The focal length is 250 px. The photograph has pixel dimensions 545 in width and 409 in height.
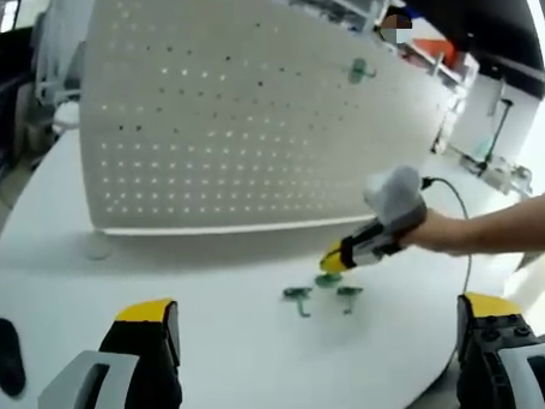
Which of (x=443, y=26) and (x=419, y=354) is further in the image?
(x=443, y=26)

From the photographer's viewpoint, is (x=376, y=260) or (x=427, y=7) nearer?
(x=376, y=260)

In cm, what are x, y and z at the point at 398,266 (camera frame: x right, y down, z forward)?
(25.1, 13.3, 46.5)

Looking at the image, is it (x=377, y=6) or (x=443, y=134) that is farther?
(x=443, y=134)

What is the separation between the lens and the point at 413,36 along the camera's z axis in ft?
9.490

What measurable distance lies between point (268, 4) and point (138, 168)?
0.280 metres

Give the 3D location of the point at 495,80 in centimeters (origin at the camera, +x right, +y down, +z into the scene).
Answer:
(426.1, -236.3, 307.9)

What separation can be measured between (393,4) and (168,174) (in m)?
3.358

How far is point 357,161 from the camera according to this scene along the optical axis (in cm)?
47.3

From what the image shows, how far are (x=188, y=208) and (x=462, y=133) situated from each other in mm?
5270

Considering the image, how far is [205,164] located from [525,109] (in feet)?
18.551

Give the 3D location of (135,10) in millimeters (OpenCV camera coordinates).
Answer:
(-174, -214, 201)

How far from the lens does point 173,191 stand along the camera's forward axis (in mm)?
367

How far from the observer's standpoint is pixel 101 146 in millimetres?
283

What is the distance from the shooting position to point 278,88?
13.01 inches

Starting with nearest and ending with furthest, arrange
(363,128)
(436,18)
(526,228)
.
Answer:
(526,228) → (363,128) → (436,18)

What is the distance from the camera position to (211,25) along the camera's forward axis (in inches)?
9.75

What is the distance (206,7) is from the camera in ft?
0.758

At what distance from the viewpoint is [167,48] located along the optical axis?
0.808 ft

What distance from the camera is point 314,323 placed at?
0.327 meters

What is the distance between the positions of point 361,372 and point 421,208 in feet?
0.752

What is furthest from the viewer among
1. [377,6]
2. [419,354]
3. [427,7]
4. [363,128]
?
[427,7]

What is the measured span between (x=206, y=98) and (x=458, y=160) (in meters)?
2.348
